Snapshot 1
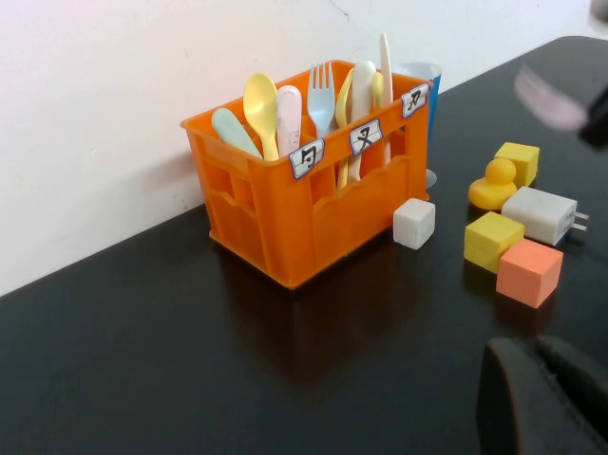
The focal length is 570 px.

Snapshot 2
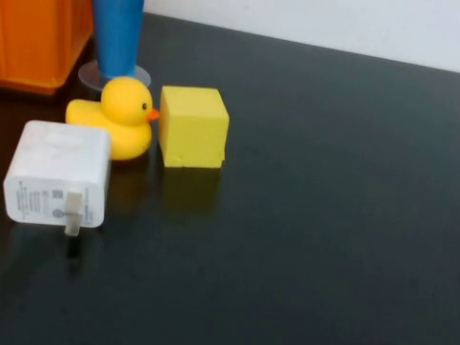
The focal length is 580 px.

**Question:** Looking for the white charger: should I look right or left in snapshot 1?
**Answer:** right

